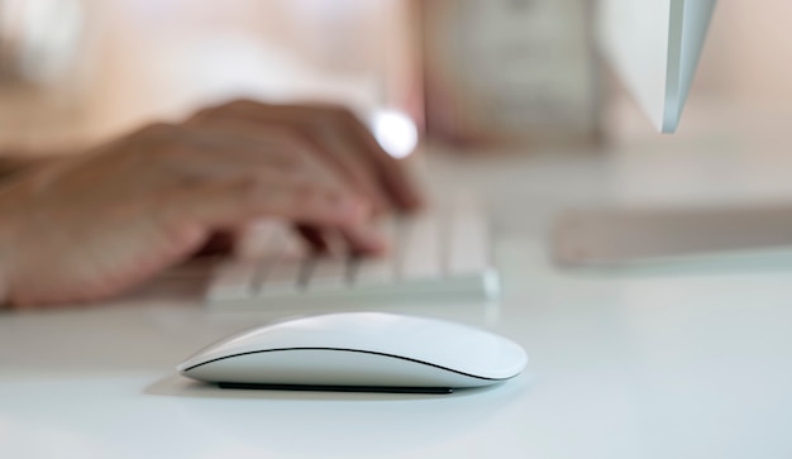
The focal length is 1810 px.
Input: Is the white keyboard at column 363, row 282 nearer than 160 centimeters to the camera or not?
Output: Yes
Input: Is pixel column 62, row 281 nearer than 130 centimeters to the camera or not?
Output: Yes
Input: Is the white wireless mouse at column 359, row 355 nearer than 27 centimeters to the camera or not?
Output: No
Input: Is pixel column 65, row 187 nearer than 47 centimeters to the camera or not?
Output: No
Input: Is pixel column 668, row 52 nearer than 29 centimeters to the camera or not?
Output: No
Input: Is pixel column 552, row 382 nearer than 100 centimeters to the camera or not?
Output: Yes
